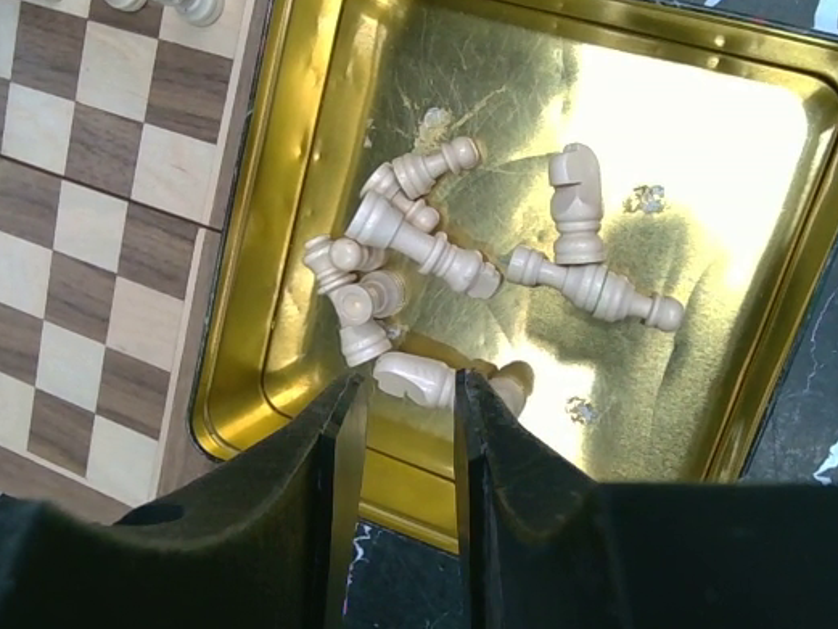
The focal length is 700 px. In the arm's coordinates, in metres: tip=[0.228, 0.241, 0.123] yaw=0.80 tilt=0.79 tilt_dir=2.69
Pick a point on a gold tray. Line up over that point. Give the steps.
Gold tray: at (428, 47)
Where the gripper would land: (504, 316)
Gap right in the picture: about -0.027 m
Gap up in the picture: about 0.092 m
Picture right, in the arm's axes = (cos(yaw), sin(yaw)) = (cos(0.80), sin(0.80)) = (0.697, 0.717)
Picture up, in the arm's axes = (-sin(yaw), cos(yaw)) = (-0.717, 0.697)
Move = gap right * picture right + gap up * picture up = -0.027 * (0.697, 0.717) + 0.092 * (-0.717, 0.697) = (-0.085, 0.045) m
New position = tip + move = (0.228, 0.241) + (-0.085, 0.045) = (0.143, 0.286) m
Length of the move = sqrt((-0.085)^2 + 0.045^2) = 0.096 m
Lined up to begin with (within 0.02 m)? 0.096 >= 0.02, so no
